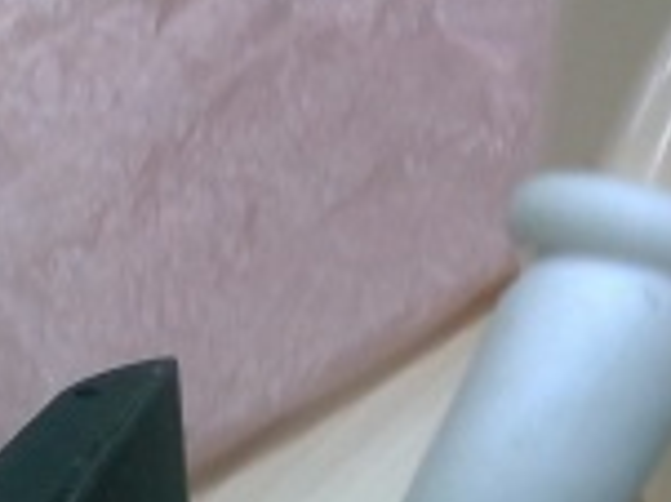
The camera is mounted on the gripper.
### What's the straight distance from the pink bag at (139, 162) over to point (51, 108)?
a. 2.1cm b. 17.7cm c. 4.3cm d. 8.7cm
c

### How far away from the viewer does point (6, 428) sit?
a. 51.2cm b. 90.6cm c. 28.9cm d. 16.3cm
c

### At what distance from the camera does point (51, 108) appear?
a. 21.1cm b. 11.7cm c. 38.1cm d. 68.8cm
c

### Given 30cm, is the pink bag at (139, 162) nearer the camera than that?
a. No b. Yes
a

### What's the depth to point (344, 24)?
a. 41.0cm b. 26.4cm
a

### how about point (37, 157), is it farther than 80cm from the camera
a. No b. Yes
a

